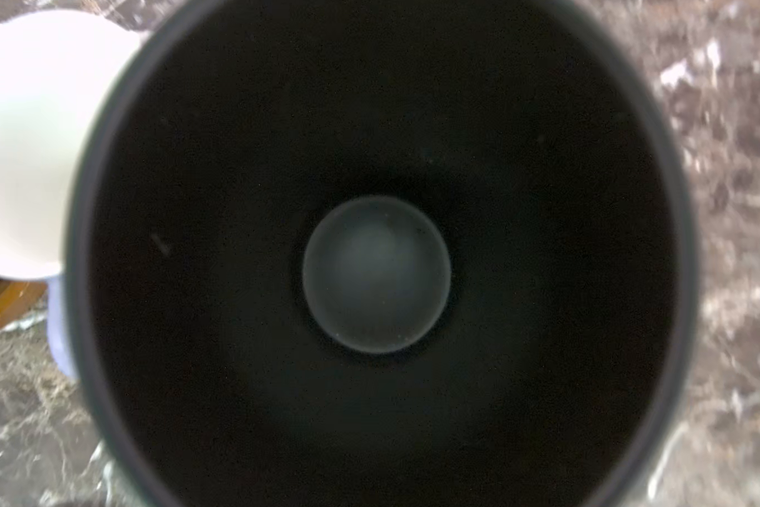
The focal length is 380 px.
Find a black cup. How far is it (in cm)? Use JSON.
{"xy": [313, 482], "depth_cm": 7.3}
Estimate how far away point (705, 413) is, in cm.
19.9
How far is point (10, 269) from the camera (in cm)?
11.9
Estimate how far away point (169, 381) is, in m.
0.064
